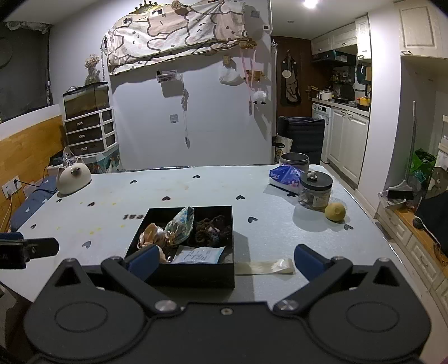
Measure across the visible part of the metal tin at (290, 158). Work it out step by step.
Real size ~ 11.4 cm
Endpoints: (280, 155), (309, 164)
Apparent size = sqrt((309 - 280)**2 + (164 - 155)**2) = 30 px
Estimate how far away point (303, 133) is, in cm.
141.9
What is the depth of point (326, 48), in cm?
222.1
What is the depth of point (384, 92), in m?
1.274
